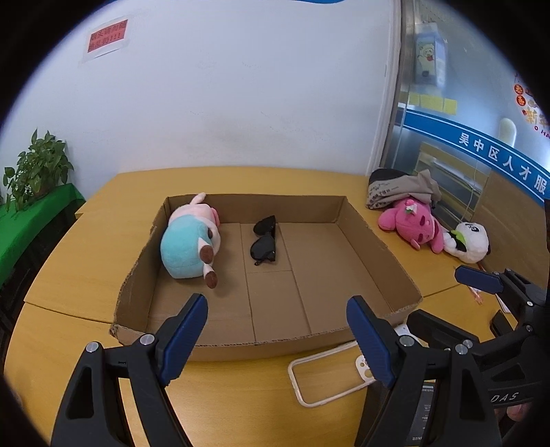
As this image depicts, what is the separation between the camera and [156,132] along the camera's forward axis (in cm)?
74.0

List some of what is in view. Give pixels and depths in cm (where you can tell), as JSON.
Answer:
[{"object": "pink plush", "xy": [411, 225], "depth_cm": 50.8}, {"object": "panda plush", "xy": [469, 242]}, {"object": "cream phone case", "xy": [327, 378], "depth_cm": 24.0}, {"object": "shallow cardboard box", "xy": [395, 261], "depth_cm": 34.1}]

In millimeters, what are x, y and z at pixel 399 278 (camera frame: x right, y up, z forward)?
(221, -73, 330)

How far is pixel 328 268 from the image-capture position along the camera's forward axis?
1.391 feet

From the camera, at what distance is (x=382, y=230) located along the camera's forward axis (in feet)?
1.934

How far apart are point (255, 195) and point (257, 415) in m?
0.424

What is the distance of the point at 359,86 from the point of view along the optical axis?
29.93 inches

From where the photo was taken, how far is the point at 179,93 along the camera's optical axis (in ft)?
2.179

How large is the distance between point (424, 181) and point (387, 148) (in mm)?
496

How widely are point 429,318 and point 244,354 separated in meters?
0.206

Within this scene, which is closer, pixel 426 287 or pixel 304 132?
pixel 426 287

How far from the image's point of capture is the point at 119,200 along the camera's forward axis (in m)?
0.576

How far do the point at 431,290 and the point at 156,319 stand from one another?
569 mm

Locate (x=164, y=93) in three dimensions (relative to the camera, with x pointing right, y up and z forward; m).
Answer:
(-0.472, 0.614, 0.643)

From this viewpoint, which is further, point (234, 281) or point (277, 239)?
point (277, 239)

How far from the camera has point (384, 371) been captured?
2.30 inches

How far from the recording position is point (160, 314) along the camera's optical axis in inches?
11.20
